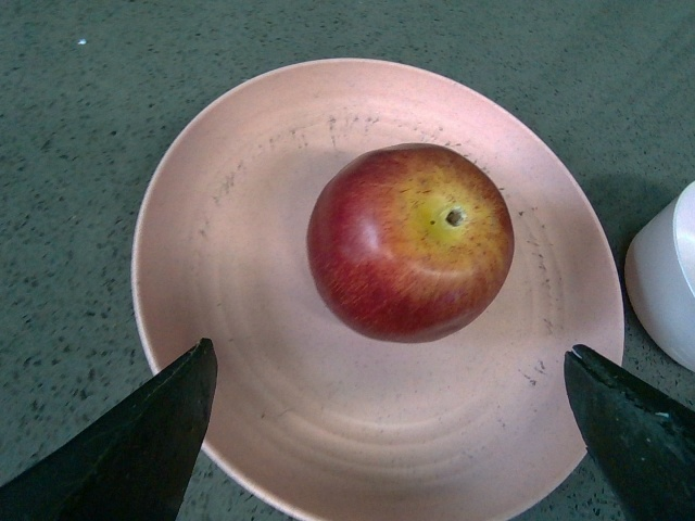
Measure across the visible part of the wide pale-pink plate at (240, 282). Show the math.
Actual span ~ 21.5 cm
Edge pixels: (133, 289), (619, 289)
Apparent span = 619 - 133 = 486 px
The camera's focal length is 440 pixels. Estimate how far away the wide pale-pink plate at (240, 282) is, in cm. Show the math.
Depth = focal length * actual span / apparent span = 440 * 21.5 / 486 = 19.5 cm
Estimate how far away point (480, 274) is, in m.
0.148
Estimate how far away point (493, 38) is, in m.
0.311
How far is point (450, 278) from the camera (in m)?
0.144
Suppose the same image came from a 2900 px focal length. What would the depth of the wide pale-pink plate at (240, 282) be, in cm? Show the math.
Depth = focal length * actual span / apparent span = 2900 * 21.5 / 486 = 128.3 cm
